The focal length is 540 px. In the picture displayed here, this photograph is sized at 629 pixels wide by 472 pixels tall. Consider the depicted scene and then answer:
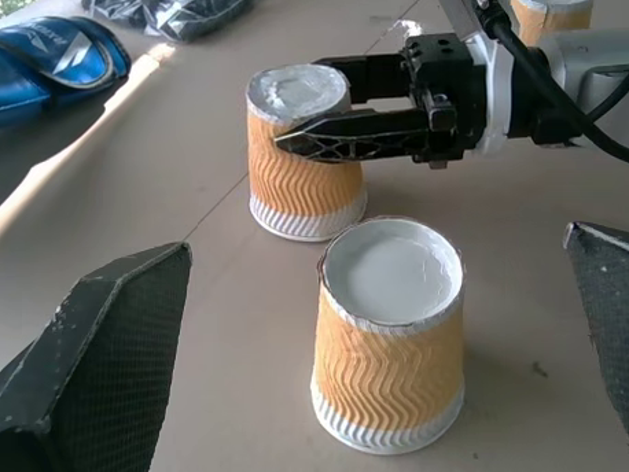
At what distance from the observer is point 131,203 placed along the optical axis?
0.359 meters

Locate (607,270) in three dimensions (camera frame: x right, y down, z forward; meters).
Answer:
(0.046, 0.006, 0.085)

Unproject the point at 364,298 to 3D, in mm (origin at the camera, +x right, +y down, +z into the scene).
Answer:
(18, 22, 193)

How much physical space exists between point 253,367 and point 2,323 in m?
0.140

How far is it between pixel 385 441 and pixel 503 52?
0.175 meters

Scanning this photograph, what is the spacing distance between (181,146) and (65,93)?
0.340 feet

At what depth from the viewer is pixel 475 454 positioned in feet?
0.751

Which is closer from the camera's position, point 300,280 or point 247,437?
point 247,437

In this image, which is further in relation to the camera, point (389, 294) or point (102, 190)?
point (102, 190)

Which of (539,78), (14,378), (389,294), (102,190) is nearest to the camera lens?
(14,378)

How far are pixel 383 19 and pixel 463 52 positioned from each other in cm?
28.9

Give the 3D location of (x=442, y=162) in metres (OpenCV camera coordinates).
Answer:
(0.066, -0.038, 0.277)

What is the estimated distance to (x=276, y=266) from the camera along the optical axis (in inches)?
12.12

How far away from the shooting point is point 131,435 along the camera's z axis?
0.239 ft

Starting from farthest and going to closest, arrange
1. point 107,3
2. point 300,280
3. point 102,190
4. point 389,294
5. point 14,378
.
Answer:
1. point 107,3
2. point 102,190
3. point 300,280
4. point 389,294
5. point 14,378

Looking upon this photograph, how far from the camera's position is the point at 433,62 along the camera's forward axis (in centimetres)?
24.5

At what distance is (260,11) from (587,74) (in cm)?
38.0

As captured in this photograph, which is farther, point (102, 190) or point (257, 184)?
point (102, 190)

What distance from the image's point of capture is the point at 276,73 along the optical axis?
29.6cm

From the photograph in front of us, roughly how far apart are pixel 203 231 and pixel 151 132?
0.411 feet

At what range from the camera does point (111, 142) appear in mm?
411

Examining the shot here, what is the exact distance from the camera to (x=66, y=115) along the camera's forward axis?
438mm

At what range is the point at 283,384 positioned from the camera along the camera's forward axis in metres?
0.256
